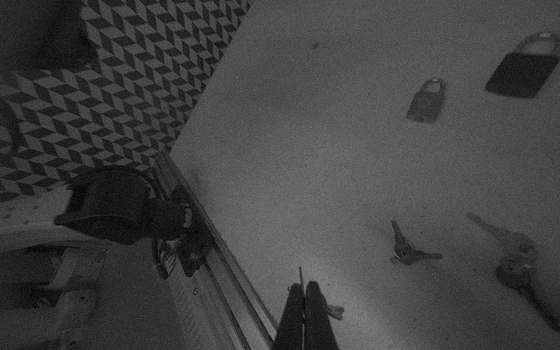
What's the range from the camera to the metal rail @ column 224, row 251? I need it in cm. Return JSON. {"answer_cm": 29}
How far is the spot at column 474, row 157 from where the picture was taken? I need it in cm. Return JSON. {"answer_cm": 16}
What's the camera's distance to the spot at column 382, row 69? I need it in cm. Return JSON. {"answer_cm": 23}
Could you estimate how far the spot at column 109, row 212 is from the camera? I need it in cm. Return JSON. {"answer_cm": 24}
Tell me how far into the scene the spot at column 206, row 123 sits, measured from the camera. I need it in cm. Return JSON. {"answer_cm": 45}
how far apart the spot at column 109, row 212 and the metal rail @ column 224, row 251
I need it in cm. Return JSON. {"answer_cm": 15}
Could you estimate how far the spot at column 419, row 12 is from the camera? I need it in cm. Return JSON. {"answer_cm": 23}
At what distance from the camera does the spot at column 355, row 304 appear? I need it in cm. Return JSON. {"answer_cm": 17}
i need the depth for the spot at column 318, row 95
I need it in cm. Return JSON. {"answer_cm": 28}
